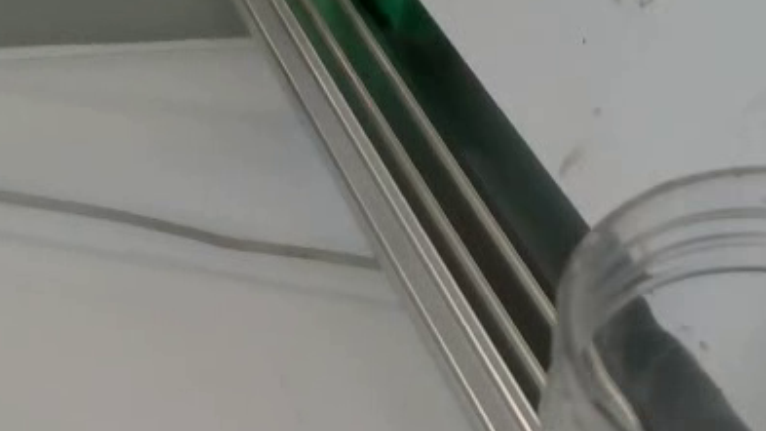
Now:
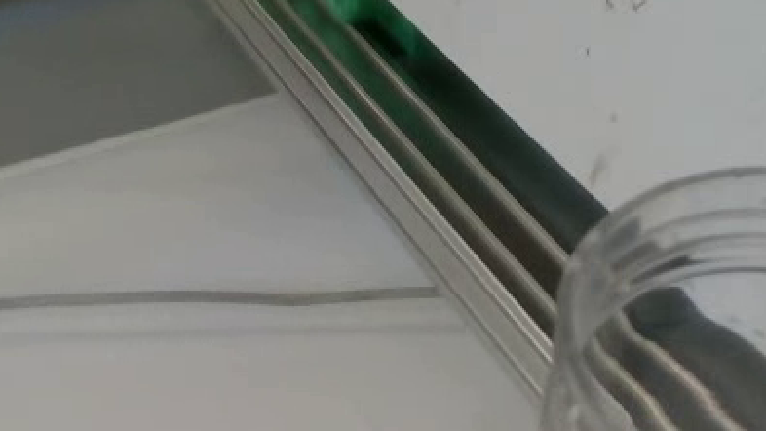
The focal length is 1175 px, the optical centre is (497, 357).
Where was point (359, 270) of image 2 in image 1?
[302, 228]
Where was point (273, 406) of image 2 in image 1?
[189, 346]
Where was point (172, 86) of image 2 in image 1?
[144, 9]
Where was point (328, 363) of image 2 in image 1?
[253, 314]
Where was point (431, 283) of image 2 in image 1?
[373, 255]
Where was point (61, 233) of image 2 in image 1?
[0, 129]
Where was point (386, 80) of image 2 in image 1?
[366, 46]
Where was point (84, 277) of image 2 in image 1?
[16, 179]
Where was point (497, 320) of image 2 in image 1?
[435, 302]
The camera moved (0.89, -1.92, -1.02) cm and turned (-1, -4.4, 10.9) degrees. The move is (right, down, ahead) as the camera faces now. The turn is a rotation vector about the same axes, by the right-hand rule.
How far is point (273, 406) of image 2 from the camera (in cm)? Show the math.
In image 1: (189, 346)
Lens distortion: small
With the camera's turn undone = (189, 346) rotated by (1, 4.4, -10.9) degrees = (285, 375)
Shift in y = 375 - 406 = -31 px
Pixels from centre = 375 - 357 = 18 px
Depth = (focal length · move down - pixels from centre · move ahead) / shift = (1175 · (-1.92) - 18 · (-1.02)) / (-31) = (-2256 - (-18.36)) / (-31) = -2237.64 / (-31) = 72.2 cm
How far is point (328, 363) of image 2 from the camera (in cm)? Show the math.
In image 1: (253, 314)
Lens distortion: small
With the camera's turn undone = (253, 314) rotated by (1, 4.4, -10.9) degrees = (340, 332)
Shift in y = 332 - 363 = -31 px
Pixels from centre = 332 - 357 = -25 px
Depth = (focal length · move down - pixels from centre · move ahead) / shift = (1175 · (-1.92) - (-25) · (-1.02)) / (-31) = (-2256 - 25.5) / (-31) = -2281.5 / (-31) = 73.6 cm
